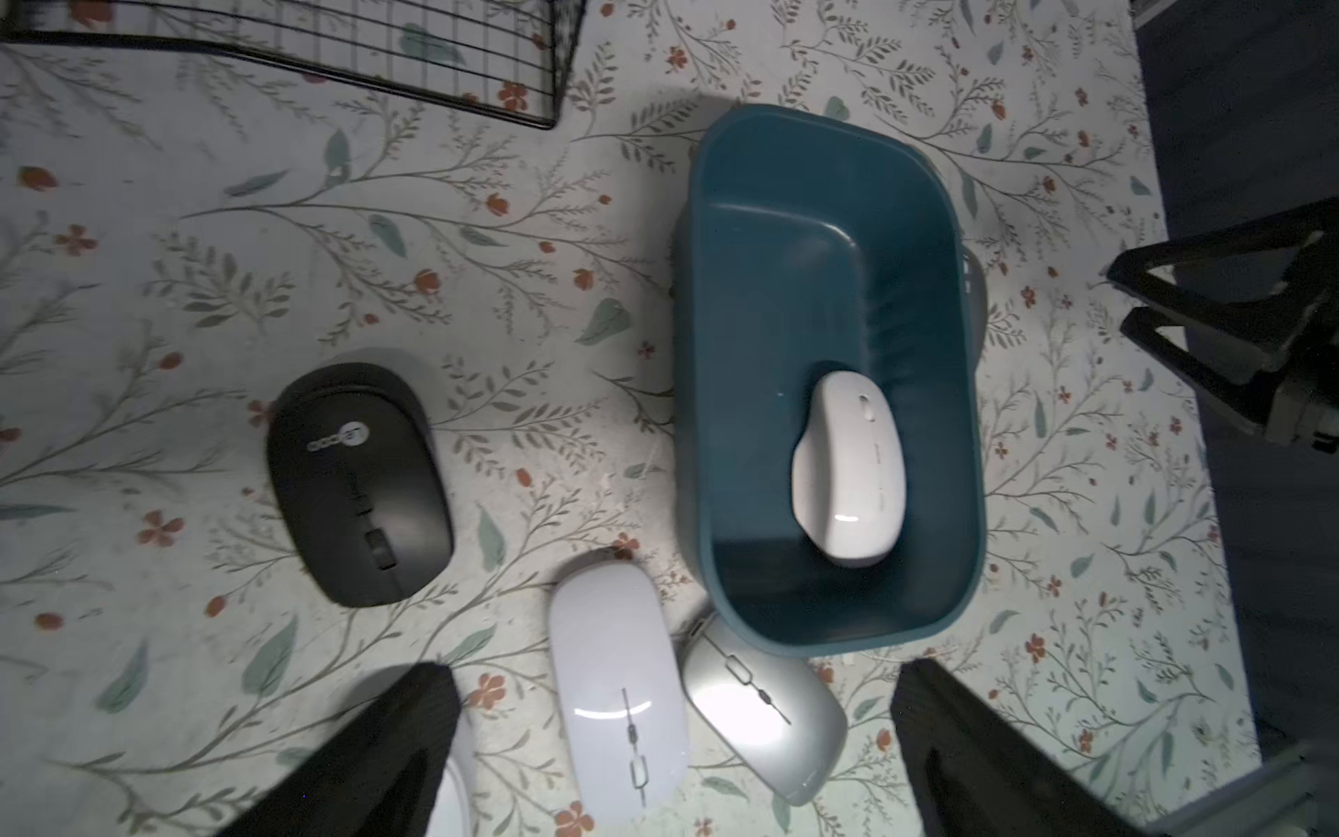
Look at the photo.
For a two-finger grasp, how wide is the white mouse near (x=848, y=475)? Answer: around 6 centimetres
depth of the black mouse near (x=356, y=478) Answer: around 19 centimetres
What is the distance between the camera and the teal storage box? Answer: around 31 centimetres
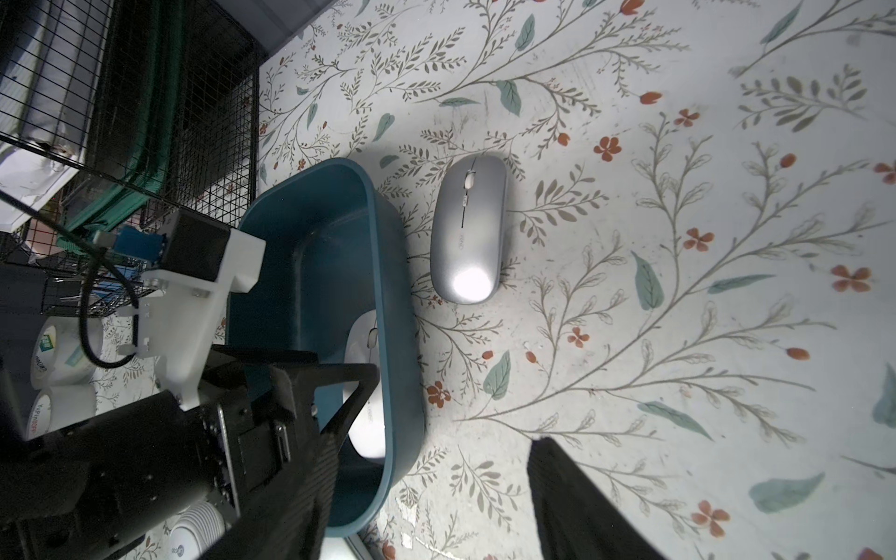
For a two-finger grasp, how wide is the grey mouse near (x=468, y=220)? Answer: around 5 centimetres
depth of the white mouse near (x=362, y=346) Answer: around 25 centimetres
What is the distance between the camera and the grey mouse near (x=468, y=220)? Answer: around 23 centimetres
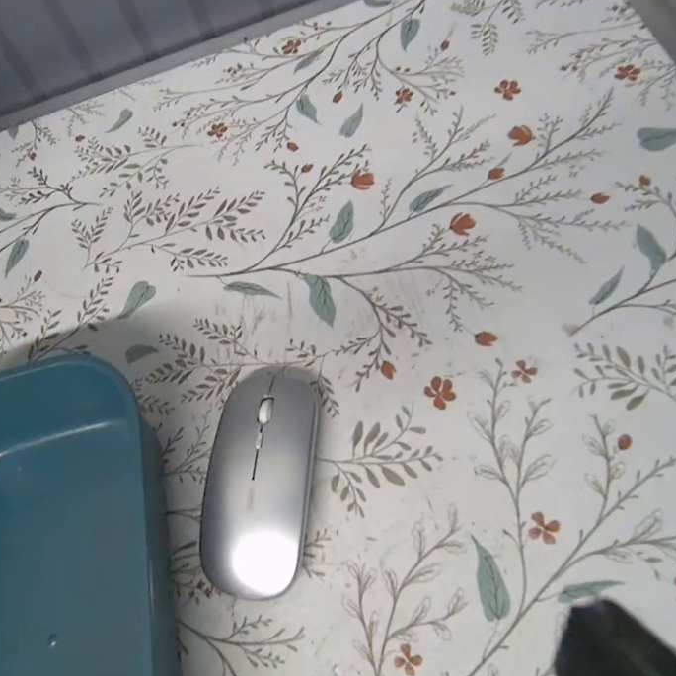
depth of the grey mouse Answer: around 35 centimetres
